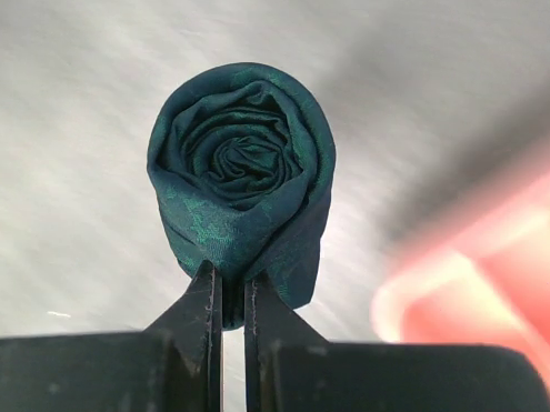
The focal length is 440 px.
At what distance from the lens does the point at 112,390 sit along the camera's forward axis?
1.43 inches

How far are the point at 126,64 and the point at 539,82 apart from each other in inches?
11.19

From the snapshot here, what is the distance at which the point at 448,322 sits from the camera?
33.3 cm

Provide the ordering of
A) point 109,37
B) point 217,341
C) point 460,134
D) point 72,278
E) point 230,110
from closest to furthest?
point 217,341
point 230,110
point 460,134
point 109,37
point 72,278

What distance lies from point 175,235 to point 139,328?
0.902ft

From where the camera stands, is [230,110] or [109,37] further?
[109,37]

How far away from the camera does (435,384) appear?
33 millimetres

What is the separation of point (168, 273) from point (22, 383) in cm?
34.4

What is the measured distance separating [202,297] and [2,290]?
15.18 inches

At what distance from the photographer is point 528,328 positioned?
0.324 m

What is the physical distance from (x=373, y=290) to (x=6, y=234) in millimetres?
328

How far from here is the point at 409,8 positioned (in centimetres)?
28.8

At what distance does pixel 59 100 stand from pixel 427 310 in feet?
1.091

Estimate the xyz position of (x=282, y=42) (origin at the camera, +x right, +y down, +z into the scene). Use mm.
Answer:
(5, -113, 305)

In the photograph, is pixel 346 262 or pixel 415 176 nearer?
pixel 415 176

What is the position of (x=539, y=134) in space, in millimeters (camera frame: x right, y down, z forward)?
(172, -46, 295)

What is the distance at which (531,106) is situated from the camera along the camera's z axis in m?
0.291

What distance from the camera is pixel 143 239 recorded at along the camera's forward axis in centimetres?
36.0

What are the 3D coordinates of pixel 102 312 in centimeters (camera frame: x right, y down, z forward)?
(-15.8, 9.8, 38.5)

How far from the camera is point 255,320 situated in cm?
9.6

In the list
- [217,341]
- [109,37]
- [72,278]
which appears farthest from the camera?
[72,278]

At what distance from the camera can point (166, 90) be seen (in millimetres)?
326

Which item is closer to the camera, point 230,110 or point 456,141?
point 230,110
